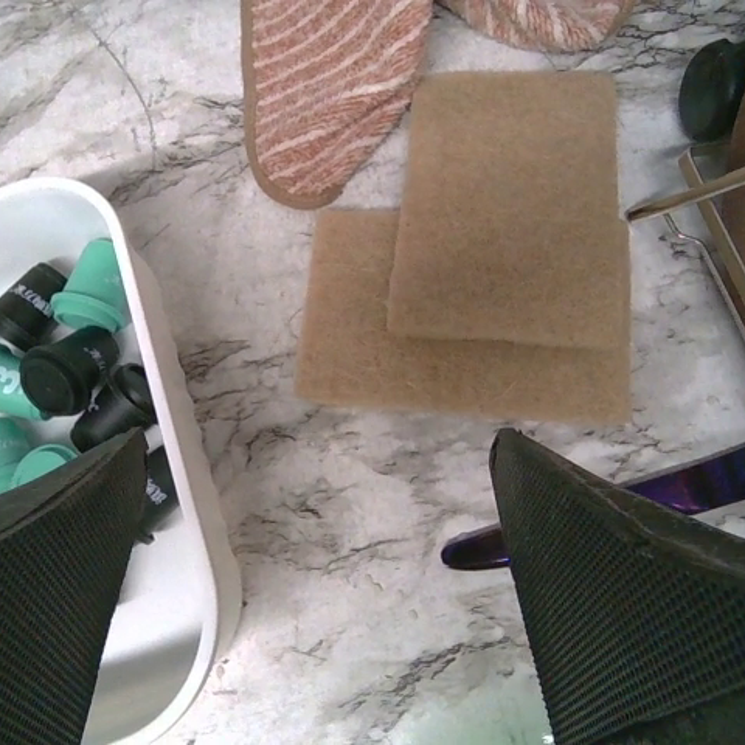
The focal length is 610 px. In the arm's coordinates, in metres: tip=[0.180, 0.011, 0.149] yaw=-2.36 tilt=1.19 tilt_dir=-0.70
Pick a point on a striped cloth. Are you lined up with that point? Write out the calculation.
Striped cloth: pixel (329, 65)
Going straight down, the gripper lands at: (379, 503)
Gap right in the picture ≈ -0.017 m
Gap up in the picture ≈ 0.223 m
Picture right, in the arm's axes = (cos(yaw), sin(yaw)) = (cos(-2.36), sin(-2.36)) = (-0.710, -0.704)
Picture up, in the arm's axes = (-sin(yaw), cos(yaw)) = (0.704, -0.710)
Move = gap right × picture right + gap up × picture up = -0.017 × (-0.710, -0.704) + 0.223 × (0.704, -0.710) = (0.169, -0.146) m
New position = tip + move = (0.180, 0.011) + (0.169, -0.146) = (0.349, -0.135) m
Length of the move = √(0.169² + (-0.146)²) = 0.223 m
Lined up (within 0.02 m)? 0.223 ≥ 0.02, so no
